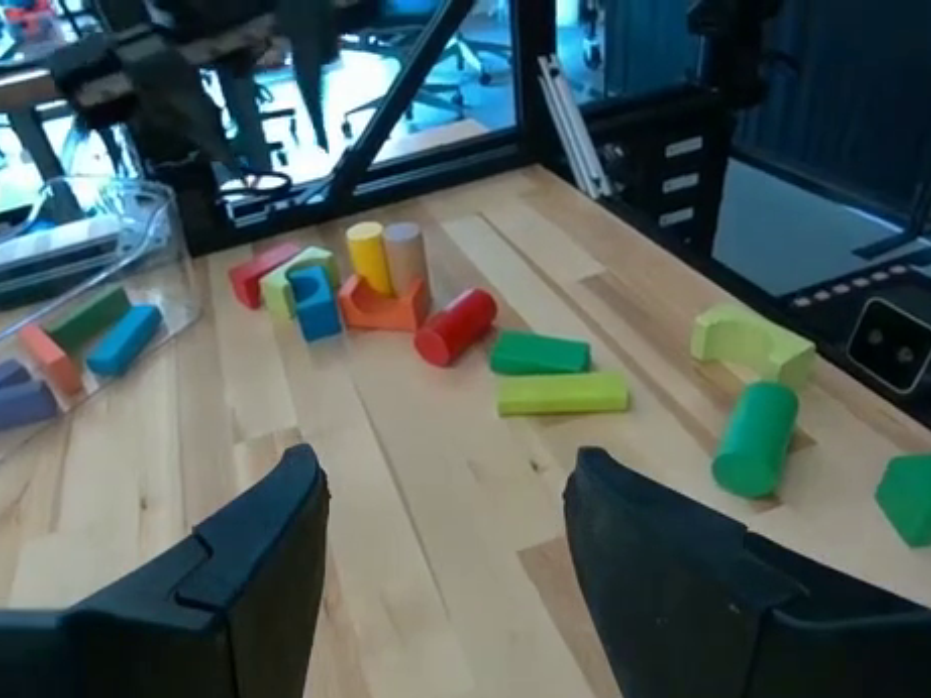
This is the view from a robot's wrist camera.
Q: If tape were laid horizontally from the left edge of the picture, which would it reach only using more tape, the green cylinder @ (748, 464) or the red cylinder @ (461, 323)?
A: the green cylinder
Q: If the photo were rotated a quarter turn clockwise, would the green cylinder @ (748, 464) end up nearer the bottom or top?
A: bottom
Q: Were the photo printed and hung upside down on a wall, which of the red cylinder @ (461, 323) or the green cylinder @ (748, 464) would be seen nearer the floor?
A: the red cylinder
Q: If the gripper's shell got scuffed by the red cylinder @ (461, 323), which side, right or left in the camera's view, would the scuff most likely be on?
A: right
